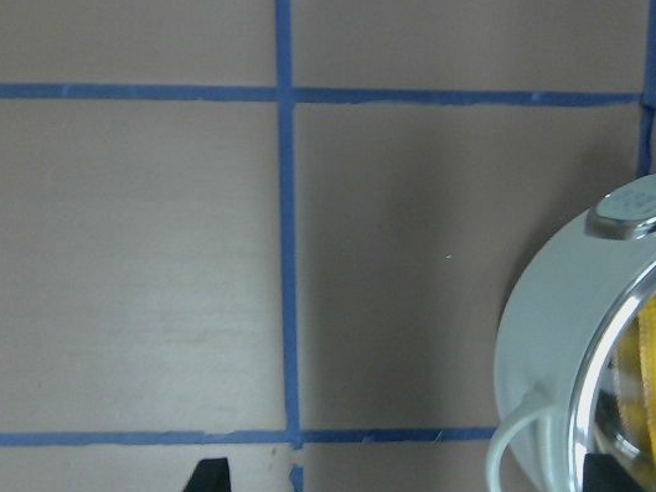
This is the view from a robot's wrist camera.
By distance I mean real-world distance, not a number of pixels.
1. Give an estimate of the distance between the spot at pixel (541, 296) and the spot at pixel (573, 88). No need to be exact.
15 centimeters
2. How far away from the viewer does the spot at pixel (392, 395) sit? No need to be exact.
Estimated at 40 centimeters.
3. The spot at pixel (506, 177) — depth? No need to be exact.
Depth: 39 centimeters.
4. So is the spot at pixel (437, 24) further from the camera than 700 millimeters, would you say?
No
